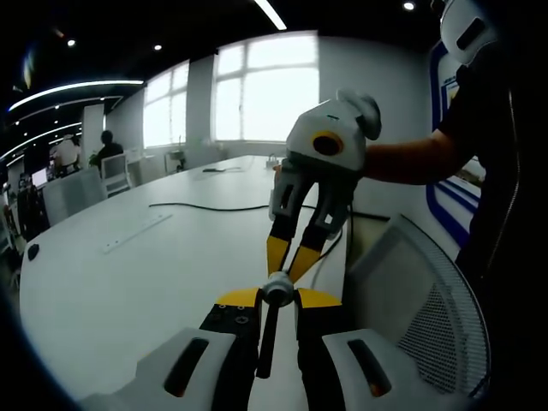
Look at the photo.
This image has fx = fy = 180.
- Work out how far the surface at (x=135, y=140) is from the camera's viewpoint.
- Depth: 3.42 m.
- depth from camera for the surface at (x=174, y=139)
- The surface at (x=174, y=139) sits about 3.06 m away.
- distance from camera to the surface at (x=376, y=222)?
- It's roughly 2.37 m from the lens.
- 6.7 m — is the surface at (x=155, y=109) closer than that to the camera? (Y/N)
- Y
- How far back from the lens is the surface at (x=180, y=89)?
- Somewhere near 2.62 m.
